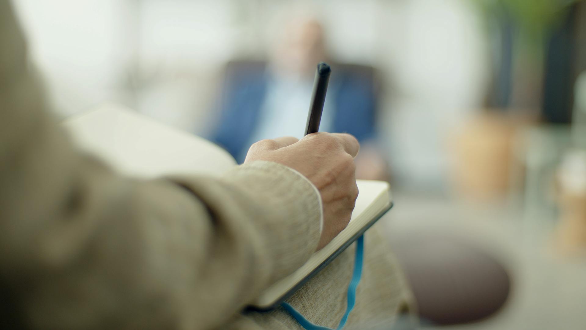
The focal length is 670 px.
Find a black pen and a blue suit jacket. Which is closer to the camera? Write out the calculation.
Black pen: pixel (317, 98), depth ≈ 61.5 cm
Blue suit jacket: pixel (255, 93), depth ≈ 171.8 cm
Depths: 61.5 < 171.8
Answer: black pen
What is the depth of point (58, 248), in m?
0.429
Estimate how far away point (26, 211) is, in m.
0.426
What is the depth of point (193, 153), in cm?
68.1
